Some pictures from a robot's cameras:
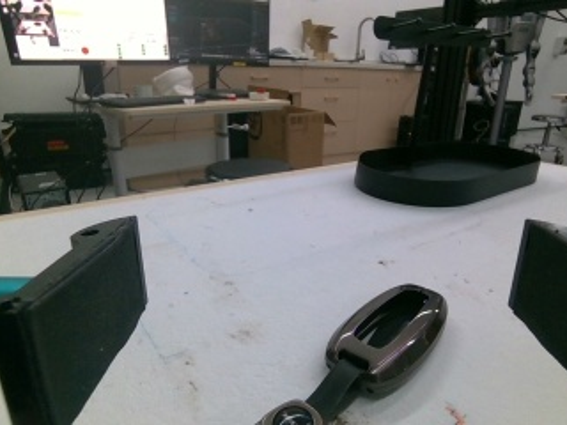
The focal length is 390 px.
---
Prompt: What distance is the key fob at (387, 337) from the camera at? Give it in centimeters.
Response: 18.1 centimetres.

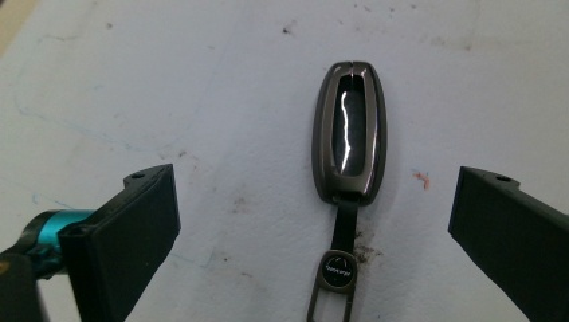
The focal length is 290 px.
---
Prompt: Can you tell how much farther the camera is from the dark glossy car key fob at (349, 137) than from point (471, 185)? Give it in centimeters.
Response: 7.1 centimetres.

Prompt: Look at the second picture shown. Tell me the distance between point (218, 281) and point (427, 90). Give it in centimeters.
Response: 17.0 centimetres.

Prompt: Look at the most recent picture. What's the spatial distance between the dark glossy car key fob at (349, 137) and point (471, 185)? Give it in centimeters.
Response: 7.7 centimetres.

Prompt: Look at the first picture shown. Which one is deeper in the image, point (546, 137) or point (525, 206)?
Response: Point (546, 137).

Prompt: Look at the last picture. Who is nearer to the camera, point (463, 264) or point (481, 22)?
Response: Point (463, 264).

